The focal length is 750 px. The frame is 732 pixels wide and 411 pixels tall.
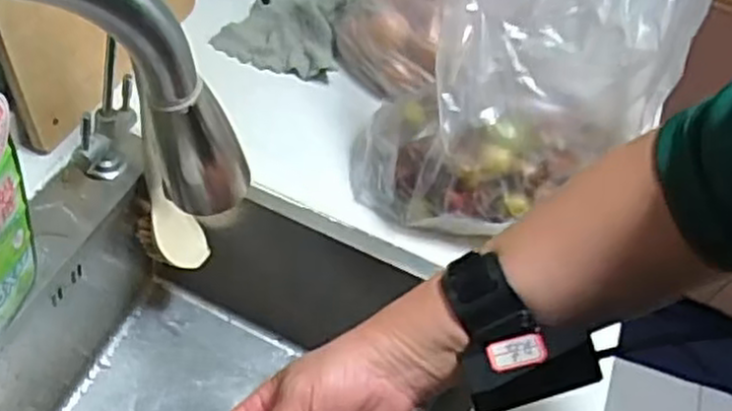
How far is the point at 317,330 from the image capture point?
2.679 feet

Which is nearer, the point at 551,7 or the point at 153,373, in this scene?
the point at 551,7

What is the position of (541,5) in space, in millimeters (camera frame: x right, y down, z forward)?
(146, -172, 687)

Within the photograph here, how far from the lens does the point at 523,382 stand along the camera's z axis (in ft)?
1.39

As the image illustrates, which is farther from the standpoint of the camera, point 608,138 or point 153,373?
point 153,373

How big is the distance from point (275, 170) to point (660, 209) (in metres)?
0.47

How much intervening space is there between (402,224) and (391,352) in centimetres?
27.9

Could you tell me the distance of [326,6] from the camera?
913 millimetres

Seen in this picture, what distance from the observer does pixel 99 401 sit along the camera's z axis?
0.74 meters

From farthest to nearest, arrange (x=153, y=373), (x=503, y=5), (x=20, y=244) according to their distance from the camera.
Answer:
1. (x=153, y=373)
2. (x=503, y=5)
3. (x=20, y=244)

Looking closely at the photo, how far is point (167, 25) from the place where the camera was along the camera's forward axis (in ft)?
1.13

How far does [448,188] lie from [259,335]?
28.6 centimetres

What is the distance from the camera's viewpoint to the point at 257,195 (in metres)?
0.72

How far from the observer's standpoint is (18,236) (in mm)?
525

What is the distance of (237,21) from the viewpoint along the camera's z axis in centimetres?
88.3

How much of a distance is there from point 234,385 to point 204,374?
0.04 meters

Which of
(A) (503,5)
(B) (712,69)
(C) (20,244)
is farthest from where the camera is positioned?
(B) (712,69)

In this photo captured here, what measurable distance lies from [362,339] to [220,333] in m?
0.40

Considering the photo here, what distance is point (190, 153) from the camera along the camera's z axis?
419mm

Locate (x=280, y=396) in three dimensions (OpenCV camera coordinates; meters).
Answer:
(-0.052, 0.114, 0.447)

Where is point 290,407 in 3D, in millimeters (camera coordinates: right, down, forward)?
(-46, 118, 439)

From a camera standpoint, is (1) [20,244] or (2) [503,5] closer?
(1) [20,244]

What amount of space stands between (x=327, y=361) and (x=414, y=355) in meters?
0.05
